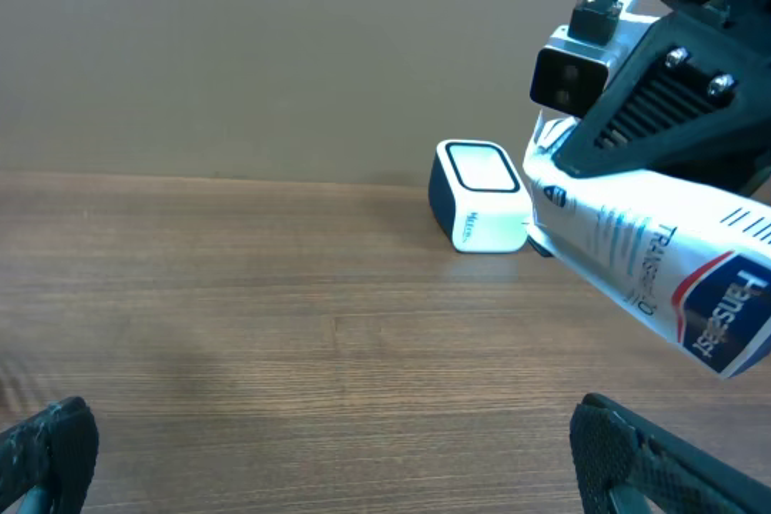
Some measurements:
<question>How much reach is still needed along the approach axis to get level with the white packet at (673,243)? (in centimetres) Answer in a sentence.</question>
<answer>Projected onto the approach axis, the distance from the fingertips to the white packet at (673,243) comes to 6.3 cm.</answer>
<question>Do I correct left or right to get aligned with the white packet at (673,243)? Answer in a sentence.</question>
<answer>To reach the white packet at (673,243), the hand has to go right.</answer>
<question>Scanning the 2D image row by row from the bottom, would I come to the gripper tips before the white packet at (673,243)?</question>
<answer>Yes.</answer>
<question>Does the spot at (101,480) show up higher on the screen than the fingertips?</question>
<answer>No.</answer>
